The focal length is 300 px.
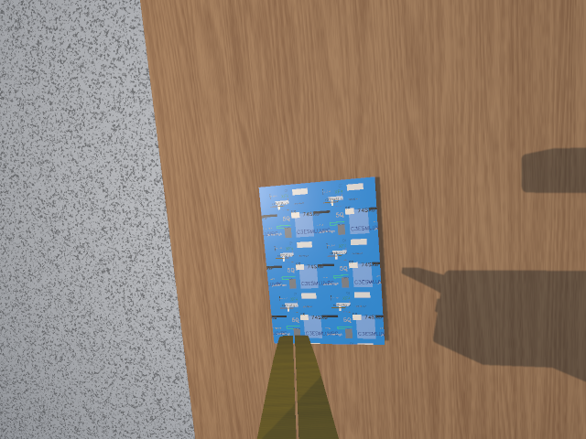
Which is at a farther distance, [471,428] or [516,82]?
[471,428]

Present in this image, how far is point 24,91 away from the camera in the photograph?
1.236 meters

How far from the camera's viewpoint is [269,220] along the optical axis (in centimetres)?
30.9

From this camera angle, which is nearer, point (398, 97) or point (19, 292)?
point (398, 97)

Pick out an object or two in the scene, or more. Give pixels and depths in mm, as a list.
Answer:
- book [324, 261]: 303 mm

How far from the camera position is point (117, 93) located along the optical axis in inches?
45.62

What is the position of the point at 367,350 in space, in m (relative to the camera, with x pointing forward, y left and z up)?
(0.318, -0.080, -0.141)

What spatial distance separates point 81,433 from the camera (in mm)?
1390

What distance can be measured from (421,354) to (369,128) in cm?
23.8

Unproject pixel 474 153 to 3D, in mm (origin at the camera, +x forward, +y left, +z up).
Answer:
(277, -170, 62)

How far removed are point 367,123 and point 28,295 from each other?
1.724 metres

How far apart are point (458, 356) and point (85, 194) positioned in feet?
4.647

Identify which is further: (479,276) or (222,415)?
(222,415)

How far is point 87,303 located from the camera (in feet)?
4.263

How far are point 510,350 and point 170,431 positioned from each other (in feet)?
4.870

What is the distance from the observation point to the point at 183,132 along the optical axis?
32.8 cm

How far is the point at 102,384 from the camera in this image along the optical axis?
1.336 metres

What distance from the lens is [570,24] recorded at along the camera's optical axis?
0.253m
